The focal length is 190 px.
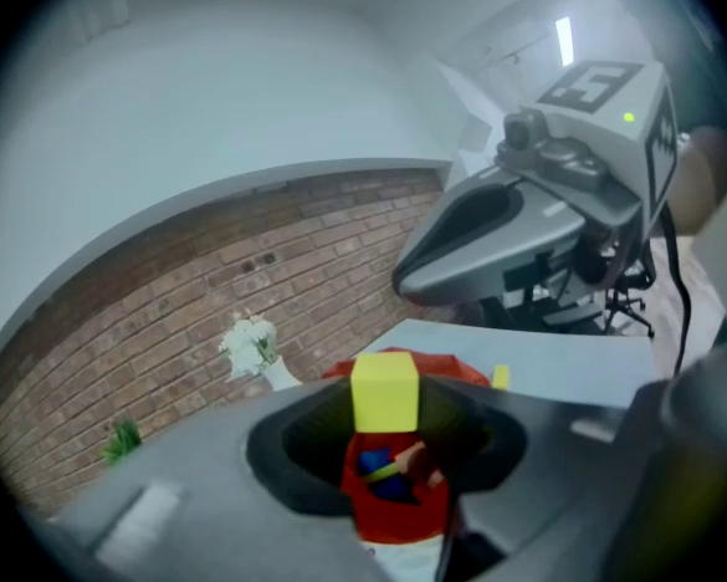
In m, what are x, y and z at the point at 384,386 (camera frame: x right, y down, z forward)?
(0.010, 0.048, 0.088)

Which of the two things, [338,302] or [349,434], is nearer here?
[349,434]

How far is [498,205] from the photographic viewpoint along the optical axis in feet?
0.320

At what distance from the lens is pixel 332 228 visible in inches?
26.97

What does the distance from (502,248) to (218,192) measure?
66.3 cm

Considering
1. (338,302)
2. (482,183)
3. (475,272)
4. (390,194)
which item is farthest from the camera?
(390,194)

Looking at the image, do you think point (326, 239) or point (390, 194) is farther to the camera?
point (390, 194)

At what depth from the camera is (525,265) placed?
2.75 inches

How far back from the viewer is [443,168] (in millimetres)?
969

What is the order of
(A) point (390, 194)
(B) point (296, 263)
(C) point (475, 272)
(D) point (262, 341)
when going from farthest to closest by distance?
(A) point (390, 194)
(B) point (296, 263)
(D) point (262, 341)
(C) point (475, 272)

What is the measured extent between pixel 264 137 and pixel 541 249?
69.4 cm

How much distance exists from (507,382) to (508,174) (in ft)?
1.253

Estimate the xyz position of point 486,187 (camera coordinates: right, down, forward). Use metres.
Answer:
(0.079, -0.067, 0.098)

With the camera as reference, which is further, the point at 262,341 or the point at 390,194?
the point at 390,194

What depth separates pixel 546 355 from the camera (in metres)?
0.298

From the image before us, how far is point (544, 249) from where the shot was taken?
2.41 inches

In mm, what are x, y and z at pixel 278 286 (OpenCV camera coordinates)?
(-276, -13, 590)

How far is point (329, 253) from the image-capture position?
67.9 cm

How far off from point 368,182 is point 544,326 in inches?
37.07

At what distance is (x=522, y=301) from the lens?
1000 mm

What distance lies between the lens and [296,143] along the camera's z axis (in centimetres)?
48.4

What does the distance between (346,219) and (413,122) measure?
0.679 metres

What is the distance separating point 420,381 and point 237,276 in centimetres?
61.4
